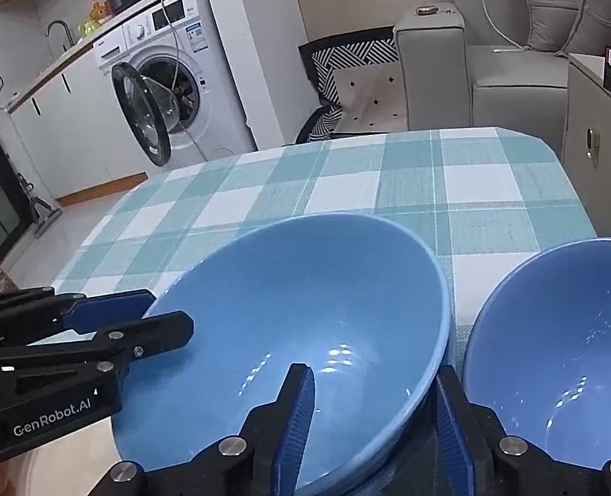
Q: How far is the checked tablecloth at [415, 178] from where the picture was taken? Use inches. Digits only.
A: 16
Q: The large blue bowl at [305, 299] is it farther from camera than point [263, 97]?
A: no
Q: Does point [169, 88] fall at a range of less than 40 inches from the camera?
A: no
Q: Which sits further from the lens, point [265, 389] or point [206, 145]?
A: point [206, 145]
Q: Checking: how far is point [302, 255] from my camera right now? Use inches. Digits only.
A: 9
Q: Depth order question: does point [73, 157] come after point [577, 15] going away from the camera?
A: yes
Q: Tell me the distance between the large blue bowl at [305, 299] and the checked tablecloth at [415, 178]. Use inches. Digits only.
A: 9
